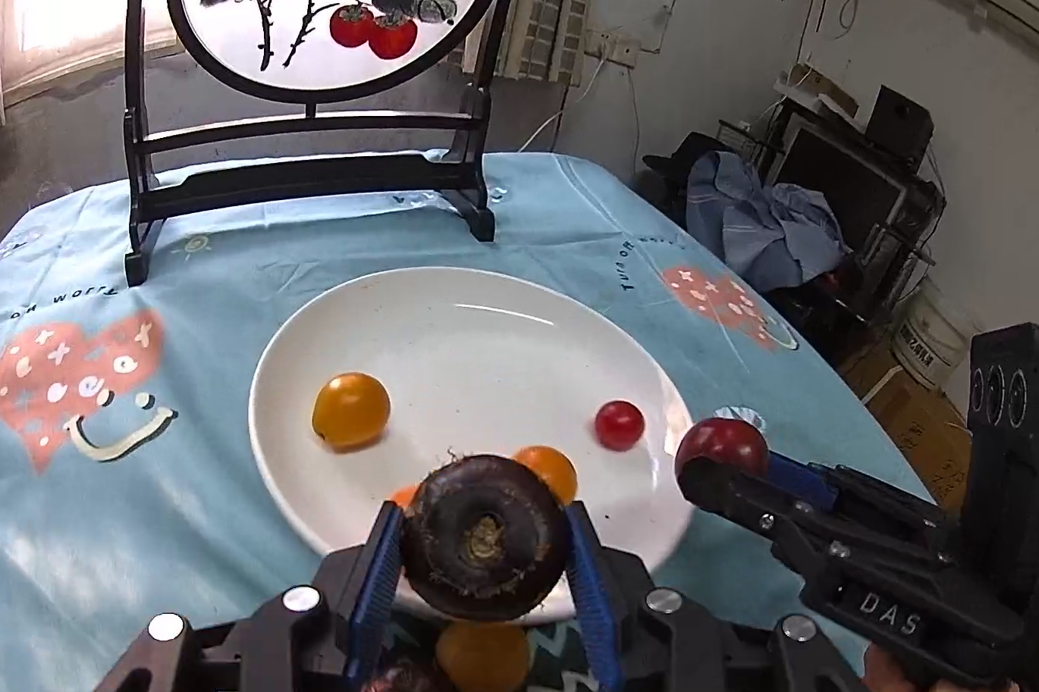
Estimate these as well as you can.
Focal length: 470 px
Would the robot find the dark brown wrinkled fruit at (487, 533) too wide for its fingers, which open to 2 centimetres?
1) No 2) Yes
2
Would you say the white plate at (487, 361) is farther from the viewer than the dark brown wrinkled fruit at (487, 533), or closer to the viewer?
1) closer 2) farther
2
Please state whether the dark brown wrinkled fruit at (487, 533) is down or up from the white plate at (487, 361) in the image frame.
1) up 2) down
2
